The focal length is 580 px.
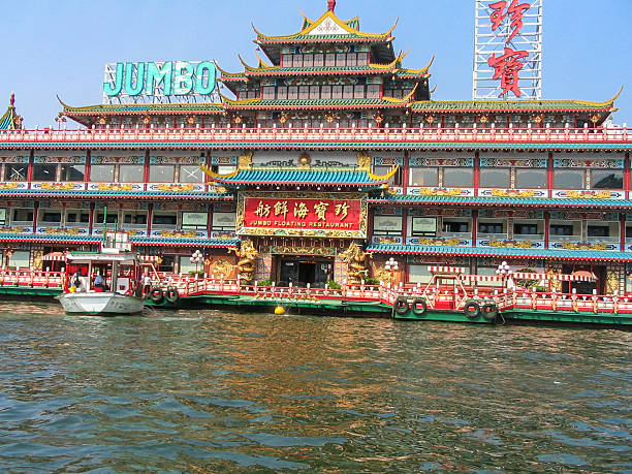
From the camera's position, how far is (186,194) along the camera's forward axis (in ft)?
135

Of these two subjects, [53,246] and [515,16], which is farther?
[515,16]

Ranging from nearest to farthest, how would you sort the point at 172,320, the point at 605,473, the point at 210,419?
the point at 605,473
the point at 210,419
the point at 172,320

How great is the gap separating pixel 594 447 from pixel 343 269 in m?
27.3

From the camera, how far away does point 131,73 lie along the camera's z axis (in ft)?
162

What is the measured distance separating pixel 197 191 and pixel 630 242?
29014mm

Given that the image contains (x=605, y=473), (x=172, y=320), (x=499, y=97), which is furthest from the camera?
(x=499, y=97)

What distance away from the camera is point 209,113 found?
45.9 m

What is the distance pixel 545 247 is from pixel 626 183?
6333 millimetres

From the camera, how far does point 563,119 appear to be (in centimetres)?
4144

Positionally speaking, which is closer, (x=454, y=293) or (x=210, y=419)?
(x=210, y=419)

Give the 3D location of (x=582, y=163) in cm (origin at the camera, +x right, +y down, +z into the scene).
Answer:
(1719, -472, 3734)

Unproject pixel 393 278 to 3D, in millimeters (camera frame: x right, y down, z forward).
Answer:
(5130, 2718, 38156)

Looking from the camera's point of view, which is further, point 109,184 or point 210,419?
point 109,184

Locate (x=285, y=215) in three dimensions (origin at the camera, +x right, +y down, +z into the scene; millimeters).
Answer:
(-2059, -1465, 39188)

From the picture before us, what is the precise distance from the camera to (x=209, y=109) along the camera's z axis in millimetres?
45938

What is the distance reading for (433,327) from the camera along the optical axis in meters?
28.6

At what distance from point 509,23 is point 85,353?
48189 millimetres

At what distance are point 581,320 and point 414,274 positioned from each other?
1112cm

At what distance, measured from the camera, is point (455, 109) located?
4212 centimetres

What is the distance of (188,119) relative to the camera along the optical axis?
47.0 meters

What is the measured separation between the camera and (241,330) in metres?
25.4

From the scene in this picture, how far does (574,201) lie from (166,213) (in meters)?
28.0
